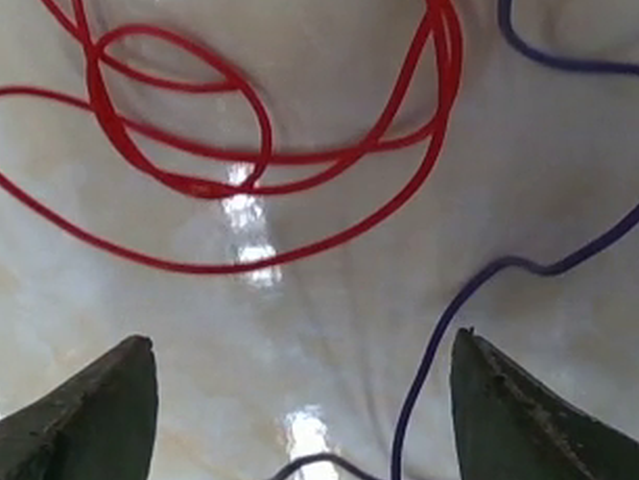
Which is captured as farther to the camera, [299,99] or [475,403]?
[299,99]

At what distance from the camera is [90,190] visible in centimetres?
17.6

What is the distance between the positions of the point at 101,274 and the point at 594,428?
4.74 inches

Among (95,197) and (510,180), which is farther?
(95,197)

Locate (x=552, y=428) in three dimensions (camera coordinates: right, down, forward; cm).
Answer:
(2.8, 2.3, 9.7)

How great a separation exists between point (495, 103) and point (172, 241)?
0.075 m

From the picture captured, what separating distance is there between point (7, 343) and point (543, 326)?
13.4 centimetres

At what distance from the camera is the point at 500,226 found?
14.4 centimetres

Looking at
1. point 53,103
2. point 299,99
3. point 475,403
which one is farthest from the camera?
point 53,103

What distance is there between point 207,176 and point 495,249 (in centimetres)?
5.8

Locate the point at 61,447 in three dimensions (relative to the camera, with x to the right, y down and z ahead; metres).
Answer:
(-0.029, 0.023, 0.092)

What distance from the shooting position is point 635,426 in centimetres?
15.2

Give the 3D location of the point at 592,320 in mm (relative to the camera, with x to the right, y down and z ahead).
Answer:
(49, 14, 146)

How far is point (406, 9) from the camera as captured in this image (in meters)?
0.134

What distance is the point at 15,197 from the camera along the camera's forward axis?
18.5 cm

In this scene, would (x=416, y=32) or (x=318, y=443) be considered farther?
(x=318, y=443)

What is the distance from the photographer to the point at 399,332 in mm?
162

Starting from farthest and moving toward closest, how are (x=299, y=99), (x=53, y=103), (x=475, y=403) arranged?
(x=53, y=103) > (x=299, y=99) > (x=475, y=403)

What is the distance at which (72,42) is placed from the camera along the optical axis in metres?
0.161

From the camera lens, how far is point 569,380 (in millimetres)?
153

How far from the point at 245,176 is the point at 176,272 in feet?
0.100

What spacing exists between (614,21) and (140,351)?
0.298ft

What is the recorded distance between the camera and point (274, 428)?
0.186 meters
